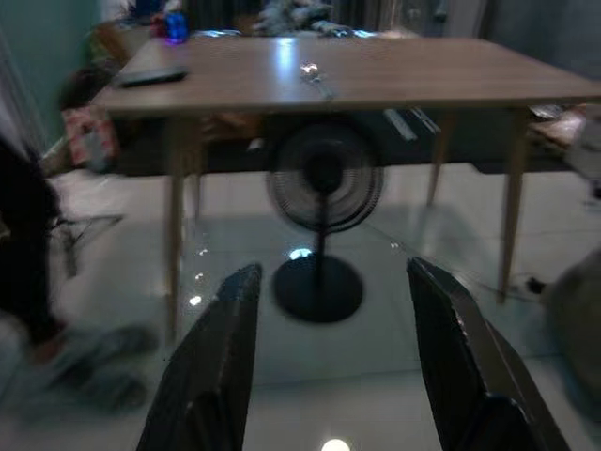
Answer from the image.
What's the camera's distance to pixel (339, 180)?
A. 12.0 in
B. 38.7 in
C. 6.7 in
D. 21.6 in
B. 38.7 in
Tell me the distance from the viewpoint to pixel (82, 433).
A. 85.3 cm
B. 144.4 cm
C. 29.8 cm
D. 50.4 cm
A. 85.3 cm
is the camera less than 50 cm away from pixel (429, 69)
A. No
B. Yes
A. No
